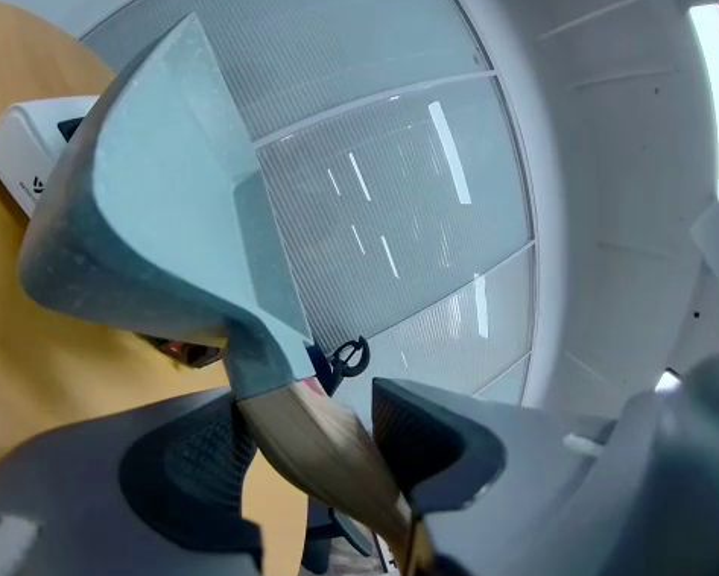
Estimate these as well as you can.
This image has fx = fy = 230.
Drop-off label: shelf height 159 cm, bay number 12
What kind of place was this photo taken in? It is an indoor room with large glass panels and a yellow-orange tabletop.
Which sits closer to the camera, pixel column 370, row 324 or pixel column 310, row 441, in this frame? pixel column 310, row 441
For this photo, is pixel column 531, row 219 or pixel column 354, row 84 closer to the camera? pixel column 354, row 84
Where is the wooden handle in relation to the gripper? Between its two jaws
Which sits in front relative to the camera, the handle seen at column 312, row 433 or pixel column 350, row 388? handle seen at column 312, row 433
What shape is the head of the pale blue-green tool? It is broad with a pointed corner and narrows to a thin neck.
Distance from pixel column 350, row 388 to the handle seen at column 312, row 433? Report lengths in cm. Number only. 137
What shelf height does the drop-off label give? 159 cm
